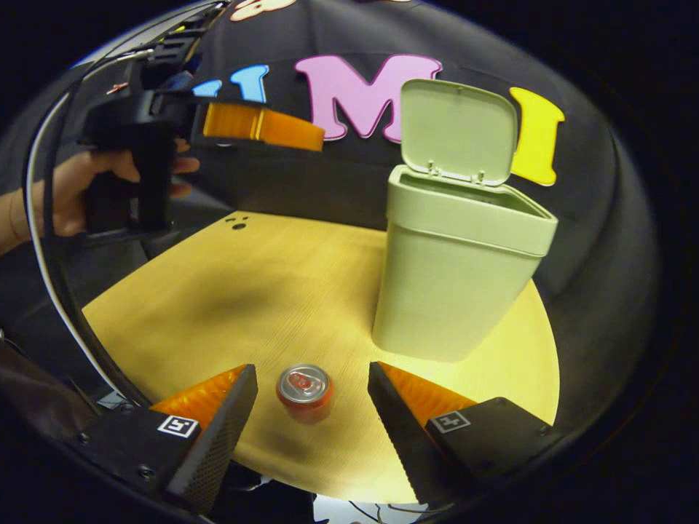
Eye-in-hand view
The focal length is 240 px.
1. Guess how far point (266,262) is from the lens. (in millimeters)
Roughly 572 mm
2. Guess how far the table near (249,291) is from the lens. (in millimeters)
Roughly 470 mm
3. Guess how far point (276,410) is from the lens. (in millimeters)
Roughly 249 mm
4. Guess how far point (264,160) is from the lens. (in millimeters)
Roughly 622 mm
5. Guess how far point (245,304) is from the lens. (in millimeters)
Roughly 435 mm
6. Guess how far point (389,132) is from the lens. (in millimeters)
Roughly 471 mm
